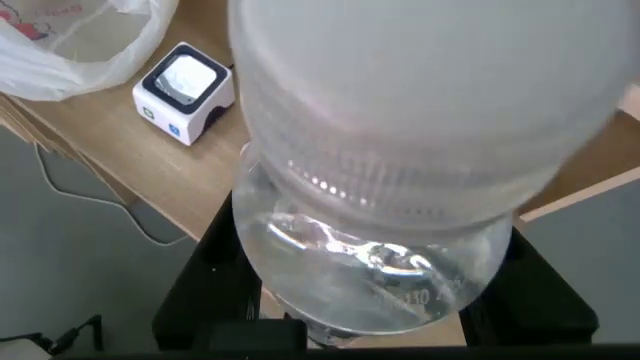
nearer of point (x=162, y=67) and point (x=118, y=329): Point (x=162, y=67)
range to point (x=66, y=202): 1053 millimeters
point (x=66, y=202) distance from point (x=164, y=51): 819 millimeters
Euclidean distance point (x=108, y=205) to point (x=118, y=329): 392 millimeters
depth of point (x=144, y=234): 1062 millimeters
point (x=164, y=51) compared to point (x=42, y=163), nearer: Point (x=164, y=51)
